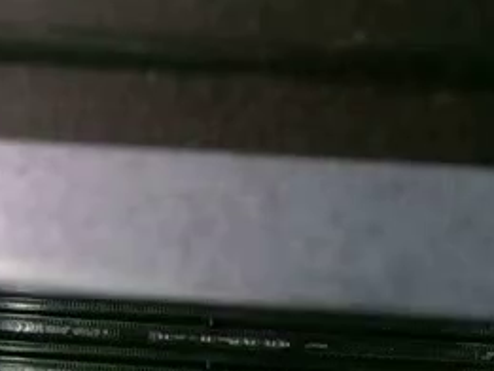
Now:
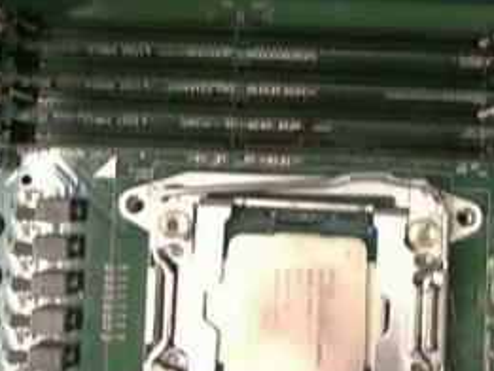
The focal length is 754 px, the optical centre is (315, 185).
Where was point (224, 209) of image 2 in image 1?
out of view
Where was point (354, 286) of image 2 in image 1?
out of view
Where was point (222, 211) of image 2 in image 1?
out of view
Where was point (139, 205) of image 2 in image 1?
out of view
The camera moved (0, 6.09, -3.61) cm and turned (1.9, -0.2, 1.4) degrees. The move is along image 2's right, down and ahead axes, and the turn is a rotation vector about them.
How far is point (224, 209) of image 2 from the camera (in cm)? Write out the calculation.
Match in image 1: out of view, so can't triangulate
Depth by eye ~ 20.8 cm
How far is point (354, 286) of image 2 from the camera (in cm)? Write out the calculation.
Match in image 1: out of view, so can't triangulate
Depth by eye ~ 20.6 cm
